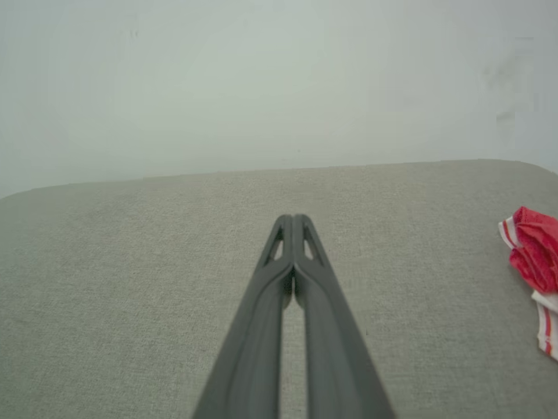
[request] Guess how far the spot at pixel (151, 105) is from the lens. Roughly is fine. Answer in a sentence.
[reply] The spot at pixel (151, 105) sits about 67 centimeters away.
[request] In this picture, how far from the camera is the spot at pixel (17, 238)? Roughly is fine. Tell me briefly.
[reply] About 43 centimeters.
[request] What's the depth of the spot at pixel (462, 22) in this frame? Roughly is fine. Answer in a sentence.
[reply] I'd estimate 49 centimeters.
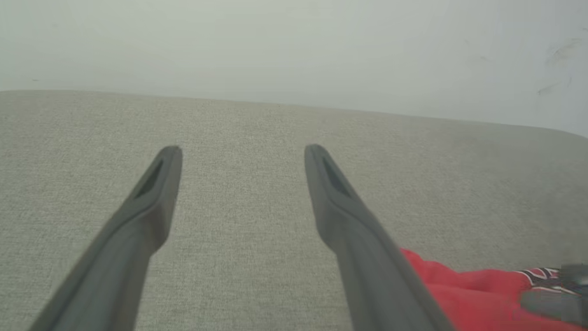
[request] Guess how far the spot at pixel (175, 283) is from the lens. Roughly is fine. Answer in a sentence.
[reply] The spot at pixel (175, 283) sits about 22 centimeters away.
[request] In this picture, how far from the camera is the spot at pixel (558, 8)? Roughly is fine. Tell me briefly.
[reply] About 65 centimeters.
[request] What's the depth of the spot at pixel (139, 50) in this frame? Roughly is fine. Answer in a sentence.
[reply] I'd estimate 55 centimeters.
